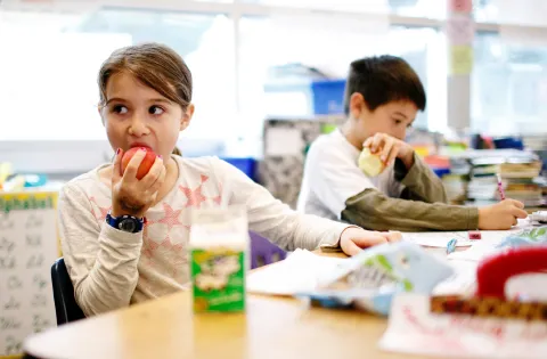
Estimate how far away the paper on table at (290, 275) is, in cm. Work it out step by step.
Opposite edges: (246, 284), (345, 259)
Real size ≈ 15.7 cm
Size in pixels = sqrt((345 - 246)^2 + (284 - 259)^2) = 102 px
Focal length ≈ 600 px
Distance = focal length * real size / size in pixels = 600 * 15.7 / 102 = 92.4 cm
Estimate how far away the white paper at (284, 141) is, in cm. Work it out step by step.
Opposite edges: (264, 141), (303, 141)
Real size ≈ 17.8 cm
Size in pixels = 303 - 264 = 39 px
Distance = focal length * real size / size in pixels = 600 * 17.8 / 39 = 273.8 cm
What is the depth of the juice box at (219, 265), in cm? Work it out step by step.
Opposite edges: (219, 207), (219, 312)
Real size ≈ 12.3 cm
Size in pixels = 312 - 207 = 105 px
Distance = focal length * real size / size in pixels = 600 * 12.3 / 105 = 70.3 cm
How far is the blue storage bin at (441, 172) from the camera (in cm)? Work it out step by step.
Opposite edges: (433, 171), (450, 171)
Real size ≈ 7.5 cm
Size in pixels = 450 - 433 = 17 px
Distance = focal length * real size / size in pixels = 600 * 7.5 / 17 = 264.7 cm
